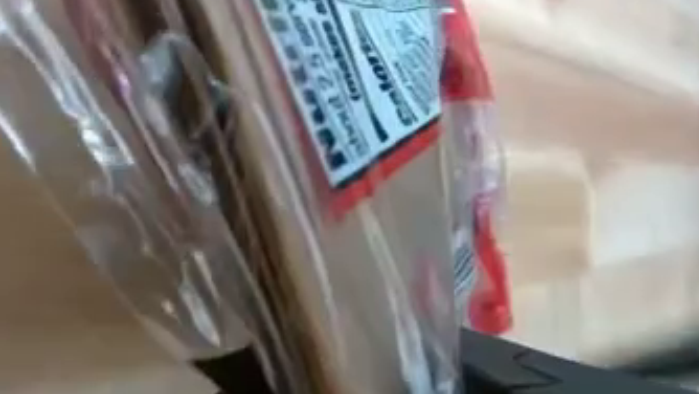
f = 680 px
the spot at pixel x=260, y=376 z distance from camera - 6.7cm.
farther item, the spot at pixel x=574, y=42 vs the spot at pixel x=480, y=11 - The spot at pixel x=574, y=42.
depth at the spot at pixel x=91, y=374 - 11.1cm.
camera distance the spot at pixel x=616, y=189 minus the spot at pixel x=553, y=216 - 6.1cm.
